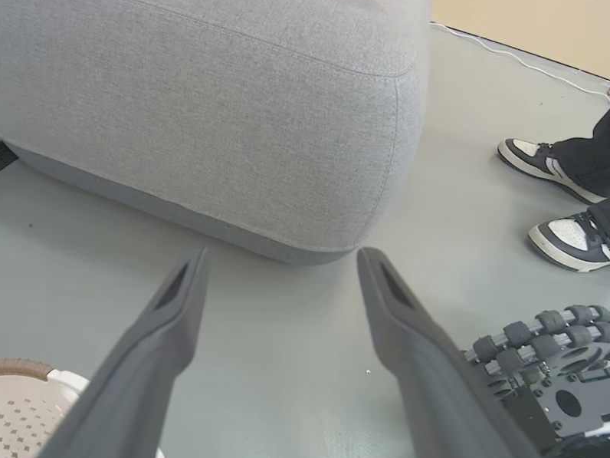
What is the distance between the surface at (66, 158) and the seat @ (200, 79), measured point to point?
1) 16.5cm
2) 38.5cm
3) 25.2cm
3
Between the surface at (259, 270) and the seat @ (200, 79), which is at greater depth?
1) the seat @ (200, 79)
2) the surface at (259, 270)
2
What's the distance to the surface at (530, 189) from the camera position?
1) 57.7cm
2) 90.8cm
2
What's the 3D distance the surface at (414, 65) to the surface at (530, 189)?
1) 47.1cm
2) 97.4cm
3) 140.2cm
4) 67.7cm
4
Compare the surface at (475, 193) with the surface at (414, 65): which one is closer to the camera?
1) the surface at (414, 65)
2) the surface at (475, 193)
1
What's the distance from my viewpoint to the surface at (224, 164)?
1) 68.7cm
2) 13.9cm
3) 40.3cm
4) 23.7cm
3
